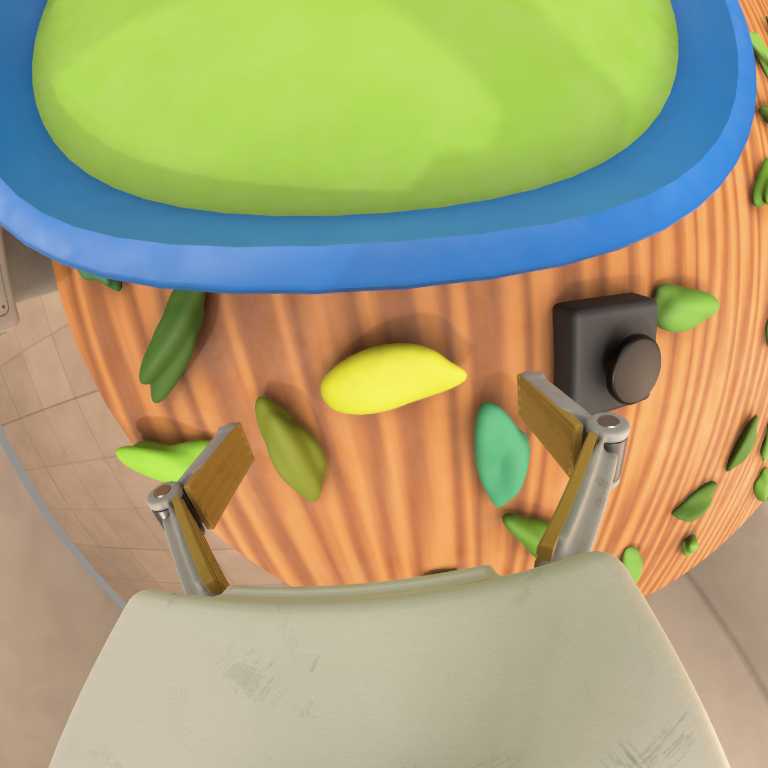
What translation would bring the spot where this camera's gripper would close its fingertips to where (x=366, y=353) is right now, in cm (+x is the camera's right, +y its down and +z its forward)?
(-1.1, -4.2, 9.3)

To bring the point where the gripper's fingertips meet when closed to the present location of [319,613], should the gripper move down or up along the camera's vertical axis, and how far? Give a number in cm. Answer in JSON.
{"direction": "down", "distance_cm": 1.8}

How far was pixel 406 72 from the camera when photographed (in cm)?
13.2

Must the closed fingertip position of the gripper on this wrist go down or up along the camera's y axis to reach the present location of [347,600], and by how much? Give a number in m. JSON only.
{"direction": "down", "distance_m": 0.017}

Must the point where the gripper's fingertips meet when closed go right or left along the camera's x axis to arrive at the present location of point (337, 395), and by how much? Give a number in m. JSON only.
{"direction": "left", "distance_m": 0.036}

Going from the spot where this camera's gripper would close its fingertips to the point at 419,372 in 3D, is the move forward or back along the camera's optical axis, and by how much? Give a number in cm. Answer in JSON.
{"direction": "forward", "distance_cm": 9.3}

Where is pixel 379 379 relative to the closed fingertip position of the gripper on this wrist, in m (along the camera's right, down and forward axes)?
(-0.001, -0.022, 0.095)

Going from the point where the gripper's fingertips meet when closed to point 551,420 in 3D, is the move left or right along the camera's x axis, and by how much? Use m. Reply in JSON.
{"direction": "right", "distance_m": 0.072}

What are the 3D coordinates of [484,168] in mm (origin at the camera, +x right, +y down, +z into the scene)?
(55, -117, 156)

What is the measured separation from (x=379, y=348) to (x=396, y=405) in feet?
0.170

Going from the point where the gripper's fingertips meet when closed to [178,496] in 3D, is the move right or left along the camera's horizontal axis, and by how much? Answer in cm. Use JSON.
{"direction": "left", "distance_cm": 7.7}

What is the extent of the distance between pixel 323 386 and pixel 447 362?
106 mm

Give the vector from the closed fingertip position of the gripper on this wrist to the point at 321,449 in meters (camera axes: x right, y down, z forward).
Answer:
(-0.057, 0.045, 0.151)

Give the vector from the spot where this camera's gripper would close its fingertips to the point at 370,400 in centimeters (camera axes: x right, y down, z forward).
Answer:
(-0.8, -0.5, 10.7)

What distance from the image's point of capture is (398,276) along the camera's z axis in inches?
4.68

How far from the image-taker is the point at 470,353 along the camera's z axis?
0.998 feet

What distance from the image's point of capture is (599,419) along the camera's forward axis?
0.106 m

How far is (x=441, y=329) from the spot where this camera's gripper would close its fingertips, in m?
0.149

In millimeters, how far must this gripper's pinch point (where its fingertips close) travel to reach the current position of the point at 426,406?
156

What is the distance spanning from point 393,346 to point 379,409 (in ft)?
0.187
